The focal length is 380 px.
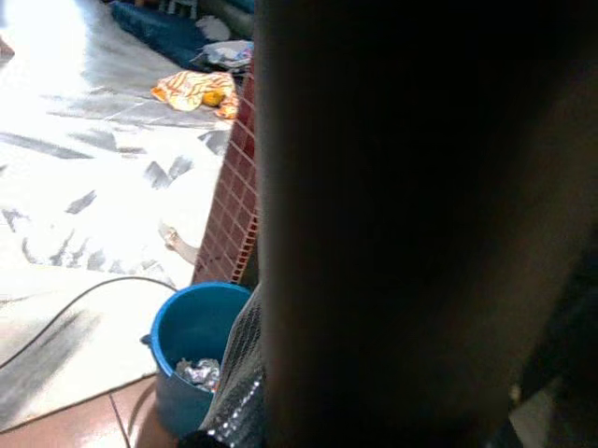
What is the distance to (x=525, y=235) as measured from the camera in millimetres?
70

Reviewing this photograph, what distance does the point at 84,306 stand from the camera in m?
0.94

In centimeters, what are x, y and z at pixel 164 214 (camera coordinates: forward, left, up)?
(121.3, 43.1, 1.8)

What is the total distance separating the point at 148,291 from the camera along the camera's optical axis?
1047 millimetres

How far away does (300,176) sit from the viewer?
0.07 metres

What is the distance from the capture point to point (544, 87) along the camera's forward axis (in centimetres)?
6.0

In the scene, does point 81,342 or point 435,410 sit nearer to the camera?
point 435,410

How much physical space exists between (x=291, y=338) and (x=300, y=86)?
0.180 feet

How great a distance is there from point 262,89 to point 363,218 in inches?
1.23

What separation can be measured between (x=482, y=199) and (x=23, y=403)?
37.84 inches

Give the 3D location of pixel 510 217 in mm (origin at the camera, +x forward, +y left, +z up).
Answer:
(68, -38, 0)

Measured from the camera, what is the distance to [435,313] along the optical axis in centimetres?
7.5

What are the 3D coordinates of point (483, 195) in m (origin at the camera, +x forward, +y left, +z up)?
(0.066, -0.032, 0.004)

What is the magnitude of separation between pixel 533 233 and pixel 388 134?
0.03 metres

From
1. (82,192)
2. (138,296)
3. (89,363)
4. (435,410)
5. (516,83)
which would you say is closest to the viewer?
(516,83)

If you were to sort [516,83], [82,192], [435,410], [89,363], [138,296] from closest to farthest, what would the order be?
[516,83]
[435,410]
[89,363]
[138,296]
[82,192]

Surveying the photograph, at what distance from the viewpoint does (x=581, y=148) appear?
0.07m

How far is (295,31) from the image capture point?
0.205 ft

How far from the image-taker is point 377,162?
65 mm

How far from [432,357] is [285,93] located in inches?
2.41

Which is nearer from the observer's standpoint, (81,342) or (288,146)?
(288,146)

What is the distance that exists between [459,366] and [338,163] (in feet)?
0.17
